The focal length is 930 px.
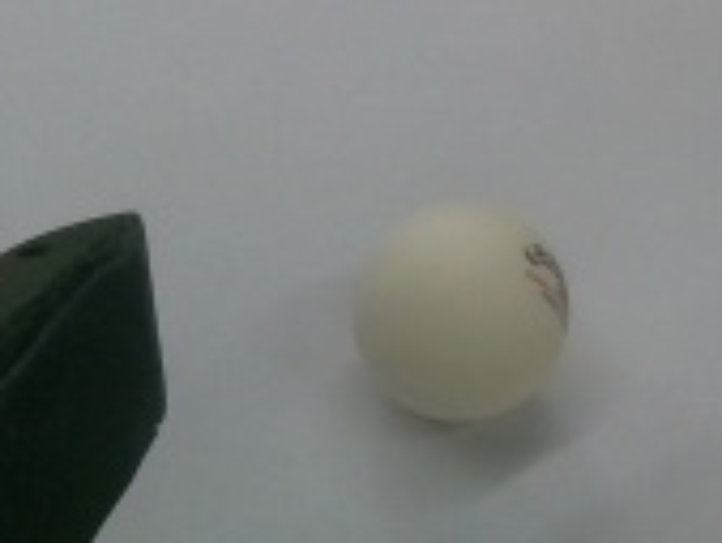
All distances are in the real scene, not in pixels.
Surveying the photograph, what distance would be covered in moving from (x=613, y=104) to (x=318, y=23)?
0.094 meters

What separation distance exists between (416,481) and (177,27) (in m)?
0.167

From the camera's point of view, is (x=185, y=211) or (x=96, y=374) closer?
(x=96, y=374)

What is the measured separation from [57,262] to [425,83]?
0.656 feet

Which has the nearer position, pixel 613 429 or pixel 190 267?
pixel 613 429

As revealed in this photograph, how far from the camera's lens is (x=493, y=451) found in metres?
0.176

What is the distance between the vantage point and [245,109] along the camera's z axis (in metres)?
0.252

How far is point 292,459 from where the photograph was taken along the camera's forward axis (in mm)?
175

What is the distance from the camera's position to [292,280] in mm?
208

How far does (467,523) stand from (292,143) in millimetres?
115

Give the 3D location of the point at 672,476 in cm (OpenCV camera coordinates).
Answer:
(5.9, 3.9, 17.2)

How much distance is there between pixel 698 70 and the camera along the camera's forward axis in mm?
273

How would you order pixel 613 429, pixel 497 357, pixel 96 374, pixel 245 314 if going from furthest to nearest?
1. pixel 245 314
2. pixel 613 429
3. pixel 497 357
4. pixel 96 374

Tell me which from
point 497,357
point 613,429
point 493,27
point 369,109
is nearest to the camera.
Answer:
point 497,357

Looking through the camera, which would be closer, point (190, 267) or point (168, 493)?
point (168, 493)

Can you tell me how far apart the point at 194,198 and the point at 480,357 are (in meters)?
0.096

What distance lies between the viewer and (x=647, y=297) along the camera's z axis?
20.4cm

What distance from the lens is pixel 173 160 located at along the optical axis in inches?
9.28

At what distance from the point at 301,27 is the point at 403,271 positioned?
5.71 inches

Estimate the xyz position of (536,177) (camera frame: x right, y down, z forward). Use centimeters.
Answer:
(4.5, -2.4, 23.4)

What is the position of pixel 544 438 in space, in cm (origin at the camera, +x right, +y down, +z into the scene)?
(3.6, 3.2, 17.8)

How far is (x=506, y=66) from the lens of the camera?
10.66 inches

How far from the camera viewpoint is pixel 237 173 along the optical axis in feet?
0.763
